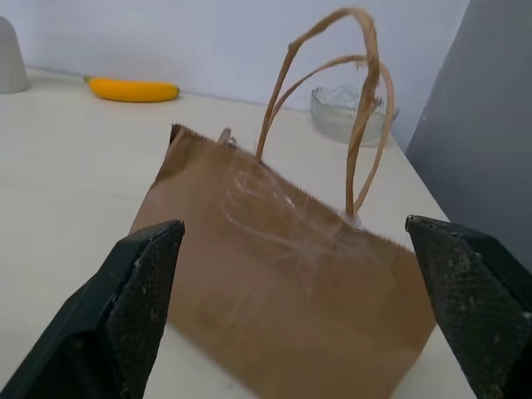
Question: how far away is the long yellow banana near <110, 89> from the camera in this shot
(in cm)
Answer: I'd estimate 59.2 centimetres.

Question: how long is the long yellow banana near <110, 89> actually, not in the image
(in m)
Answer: 0.155 metres.

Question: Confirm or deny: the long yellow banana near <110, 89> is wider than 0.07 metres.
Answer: No

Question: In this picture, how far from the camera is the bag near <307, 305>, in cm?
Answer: Somewhere near 19.1 centimetres.

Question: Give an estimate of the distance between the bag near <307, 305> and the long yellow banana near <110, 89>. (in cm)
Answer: Roughly 56.5 centimetres.

